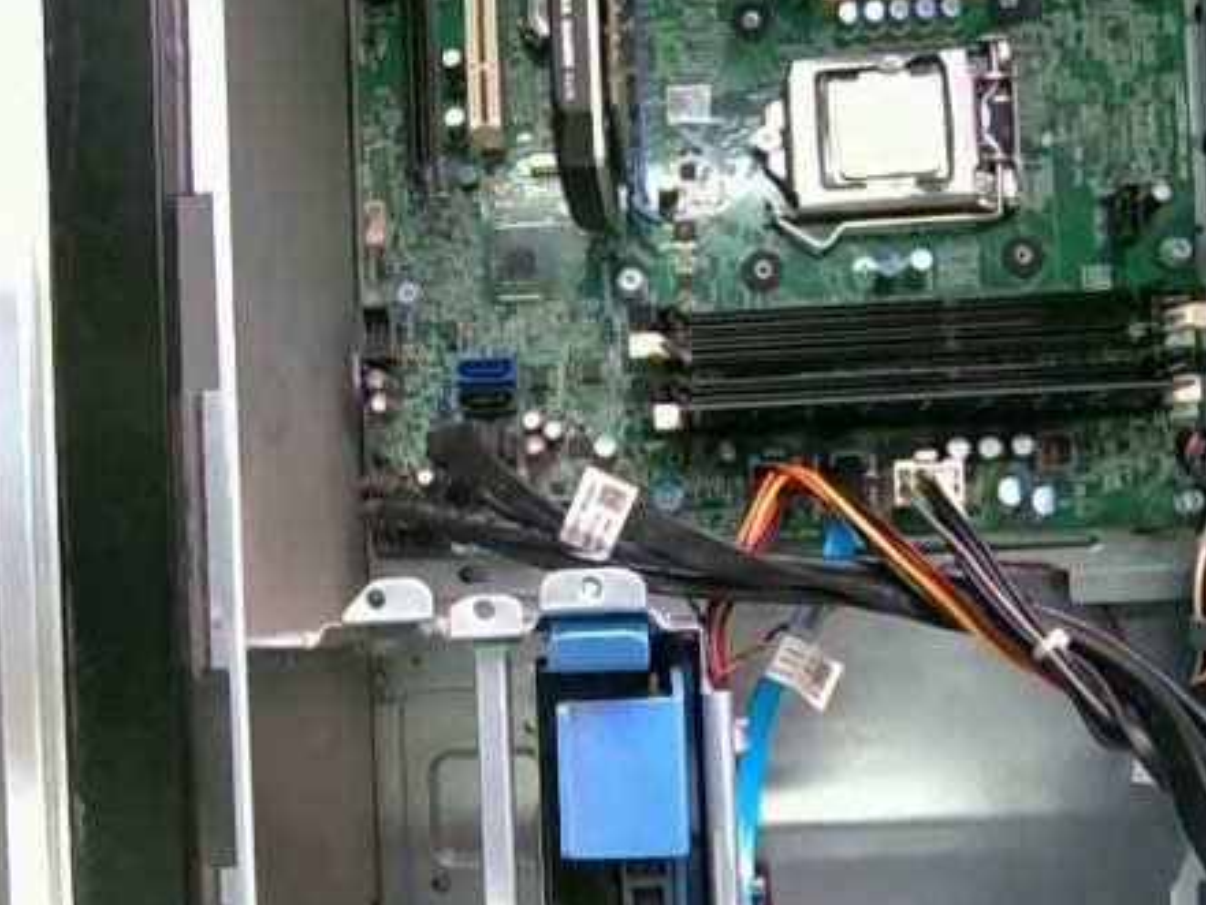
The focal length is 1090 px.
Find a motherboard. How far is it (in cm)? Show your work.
Location: (723, 203)
Opposite edges: (362, 232), (1196, 232)
Apparent size = 1196 - 362 = 834 px
Actual size ~ 24.2 cm
Depth = focal length * actual size / apparent size = 1090 * 24.2 / 834 = 31.6 cm
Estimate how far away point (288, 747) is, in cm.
25.7
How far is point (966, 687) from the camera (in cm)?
32.9
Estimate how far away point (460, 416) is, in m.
0.319
